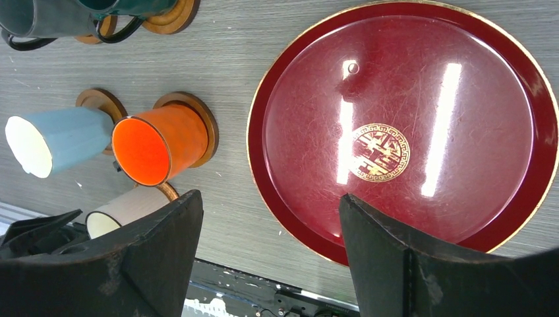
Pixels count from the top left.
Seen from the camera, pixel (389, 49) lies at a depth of 27.9 centimetres.
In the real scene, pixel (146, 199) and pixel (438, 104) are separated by 41.1 centimetres, point to point.
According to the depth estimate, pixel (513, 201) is 28.4 centimetres from the camera.
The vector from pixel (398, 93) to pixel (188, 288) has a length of 50.1 centimetres.
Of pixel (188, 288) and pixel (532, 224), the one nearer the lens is pixel (532, 224).
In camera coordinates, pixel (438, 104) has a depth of 28.1 centimetres.
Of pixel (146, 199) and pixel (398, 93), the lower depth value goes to pixel (398, 93).
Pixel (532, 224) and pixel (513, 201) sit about 3.8 centimetres from each other.
